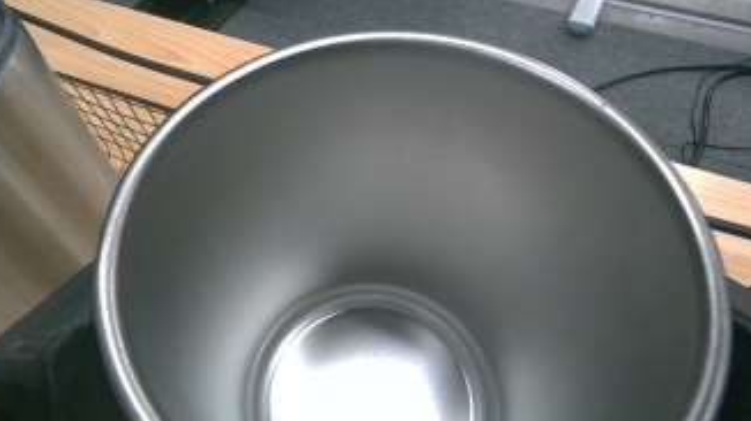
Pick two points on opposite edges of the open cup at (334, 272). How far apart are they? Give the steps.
Physical size ≈ 8.2 cm
Endpoints: (97, 272), (722, 272)
Size in the image = 722 - 97 = 625 px
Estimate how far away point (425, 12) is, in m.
1.467
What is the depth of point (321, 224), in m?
0.103
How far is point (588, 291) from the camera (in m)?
0.086
